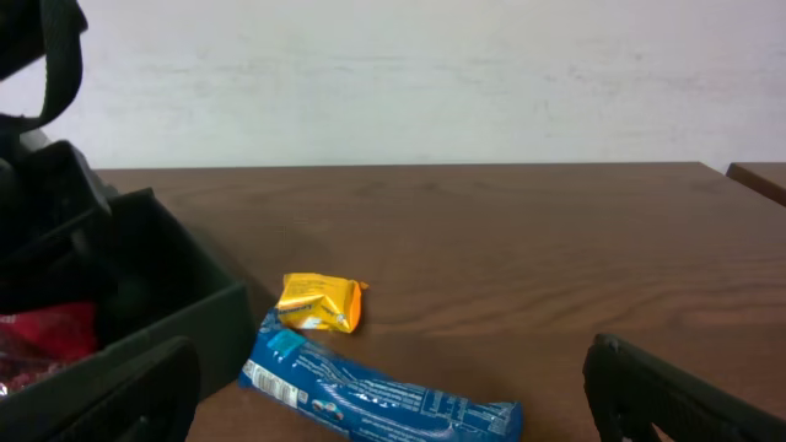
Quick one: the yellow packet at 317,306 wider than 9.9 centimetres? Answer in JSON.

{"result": false}

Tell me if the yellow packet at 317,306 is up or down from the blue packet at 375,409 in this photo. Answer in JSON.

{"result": "up"}

